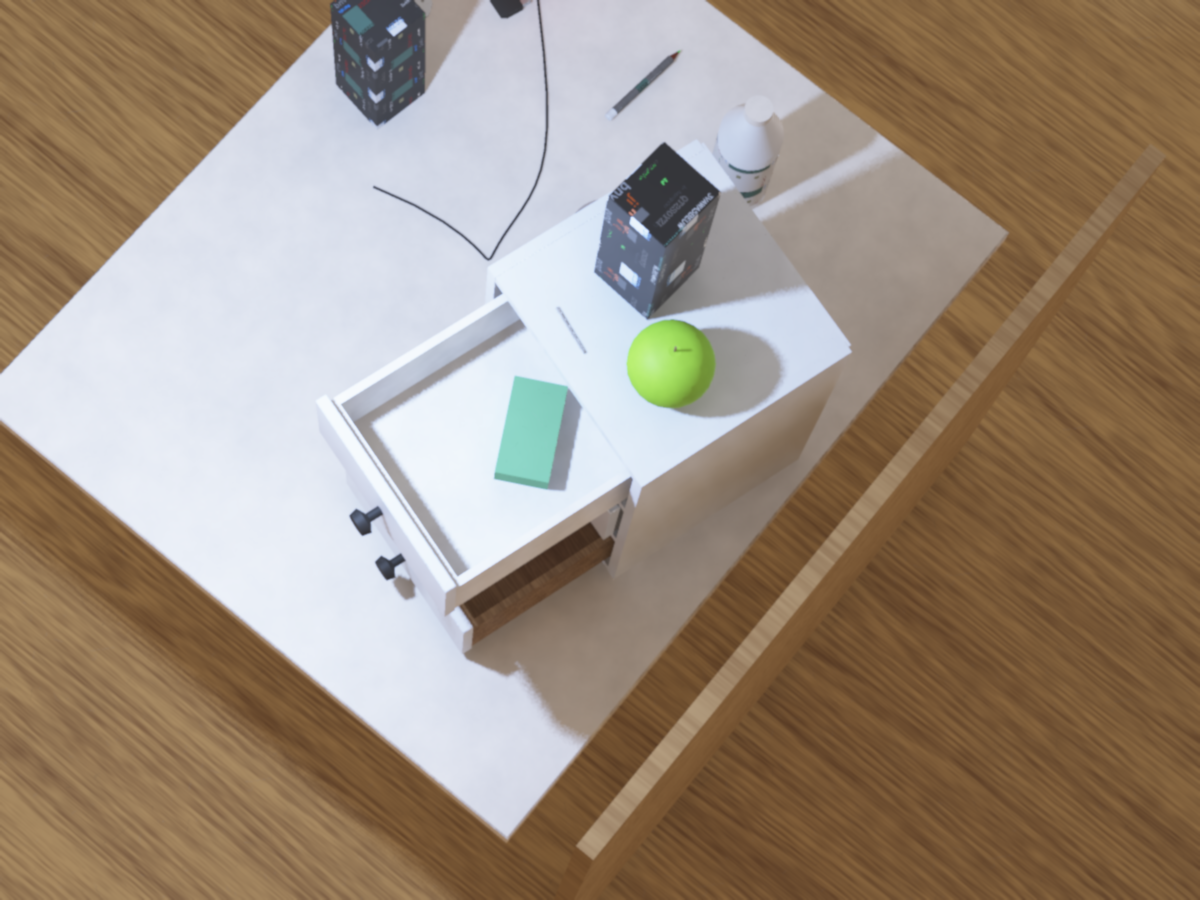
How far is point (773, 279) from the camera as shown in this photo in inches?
100.52

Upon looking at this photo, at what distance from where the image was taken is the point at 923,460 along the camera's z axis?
104.29 inches

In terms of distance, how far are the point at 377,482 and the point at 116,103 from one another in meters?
1.37

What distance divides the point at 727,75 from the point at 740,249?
50.9 cm

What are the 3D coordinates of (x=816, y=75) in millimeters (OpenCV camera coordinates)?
(305, -527, 3753)

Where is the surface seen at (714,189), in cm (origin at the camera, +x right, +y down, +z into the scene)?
(10.2, -23.1, 236.3)

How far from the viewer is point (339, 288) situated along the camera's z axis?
9.553 ft

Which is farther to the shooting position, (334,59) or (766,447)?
(334,59)

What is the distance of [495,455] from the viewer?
2607 millimetres

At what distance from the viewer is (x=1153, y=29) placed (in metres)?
3.81

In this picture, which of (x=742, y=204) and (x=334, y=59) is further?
(x=334, y=59)

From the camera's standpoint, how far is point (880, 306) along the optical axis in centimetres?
294.7

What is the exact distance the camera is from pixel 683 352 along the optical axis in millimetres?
2446

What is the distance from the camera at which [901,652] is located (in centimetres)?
352.7

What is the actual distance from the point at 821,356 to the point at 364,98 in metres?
0.68

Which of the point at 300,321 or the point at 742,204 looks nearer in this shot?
the point at 742,204

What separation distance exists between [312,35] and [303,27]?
1.7 centimetres
